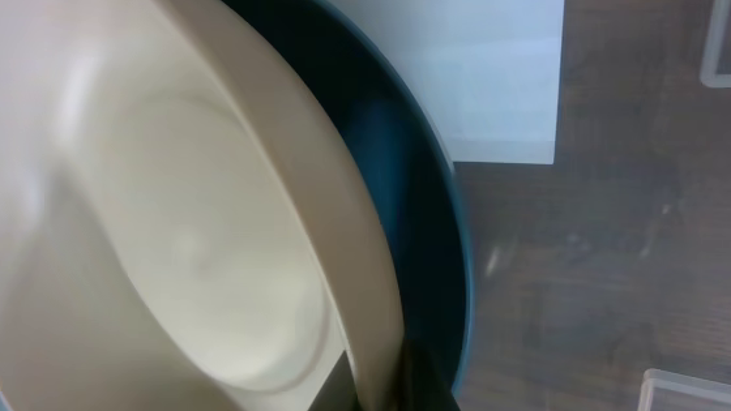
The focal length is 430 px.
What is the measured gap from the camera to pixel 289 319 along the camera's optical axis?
14.3cm

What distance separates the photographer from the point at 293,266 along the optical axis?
0.135 m

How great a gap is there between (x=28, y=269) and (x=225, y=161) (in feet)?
0.353

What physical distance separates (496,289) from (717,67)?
0.105 m

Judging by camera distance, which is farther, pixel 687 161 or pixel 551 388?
pixel 551 388

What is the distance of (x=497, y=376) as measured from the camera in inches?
7.23

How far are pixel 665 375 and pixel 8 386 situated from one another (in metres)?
0.250

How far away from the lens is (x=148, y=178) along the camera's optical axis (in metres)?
0.151

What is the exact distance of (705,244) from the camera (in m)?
0.137

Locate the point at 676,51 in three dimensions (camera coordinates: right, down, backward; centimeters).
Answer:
(9.7, -4.8, -12.8)

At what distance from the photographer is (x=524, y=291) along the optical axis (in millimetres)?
169

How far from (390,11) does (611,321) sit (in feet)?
0.478

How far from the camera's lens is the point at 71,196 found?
0.555 feet

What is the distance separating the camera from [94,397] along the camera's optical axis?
17.1cm

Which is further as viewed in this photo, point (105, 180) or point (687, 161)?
point (105, 180)

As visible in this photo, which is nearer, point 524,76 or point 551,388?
point 524,76

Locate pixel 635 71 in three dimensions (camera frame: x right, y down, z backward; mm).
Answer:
(87, -43, -134)

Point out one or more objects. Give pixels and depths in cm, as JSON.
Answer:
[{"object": "white label", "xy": [483, 67], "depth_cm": 15.4}]
